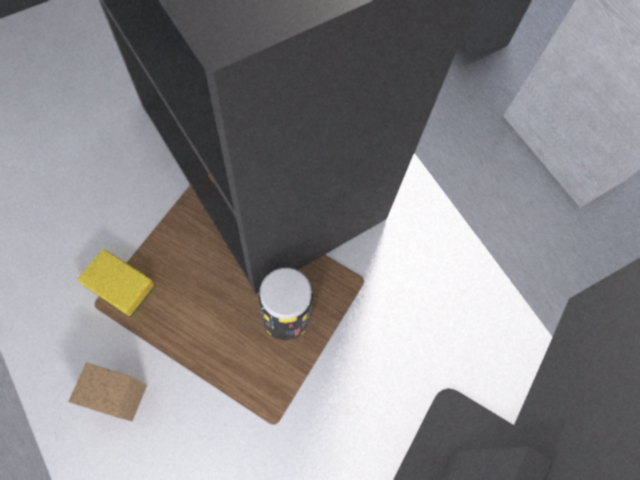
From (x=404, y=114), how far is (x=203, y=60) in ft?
0.942

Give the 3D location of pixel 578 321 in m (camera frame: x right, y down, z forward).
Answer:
(0.321, 0.101, 0.674)

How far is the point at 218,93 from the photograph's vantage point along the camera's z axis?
0.393 meters

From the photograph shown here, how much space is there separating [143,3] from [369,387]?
62.9cm

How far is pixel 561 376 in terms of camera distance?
2.063 feet

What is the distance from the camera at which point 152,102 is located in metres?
0.966

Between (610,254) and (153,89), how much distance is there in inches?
66.28

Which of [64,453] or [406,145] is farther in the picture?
[64,453]

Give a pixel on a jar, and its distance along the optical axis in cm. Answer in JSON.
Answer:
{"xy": [285, 303], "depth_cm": 71.4}

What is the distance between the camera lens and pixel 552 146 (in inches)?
77.48

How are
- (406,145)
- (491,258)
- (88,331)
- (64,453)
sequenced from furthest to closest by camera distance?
1. (491,258)
2. (88,331)
3. (64,453)
4. (406,145)

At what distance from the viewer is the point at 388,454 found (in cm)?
78.7

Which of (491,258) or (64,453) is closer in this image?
(64,453)

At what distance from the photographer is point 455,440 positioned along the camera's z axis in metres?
0.790

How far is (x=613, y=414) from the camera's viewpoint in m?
0.472

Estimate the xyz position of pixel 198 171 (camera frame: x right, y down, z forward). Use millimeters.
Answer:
(-207, -117, 923)

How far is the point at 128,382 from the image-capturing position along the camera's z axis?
2.369ft

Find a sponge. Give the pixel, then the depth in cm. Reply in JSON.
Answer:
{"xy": [116, 282], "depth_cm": 82.6}

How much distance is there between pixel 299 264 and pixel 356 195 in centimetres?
17.7
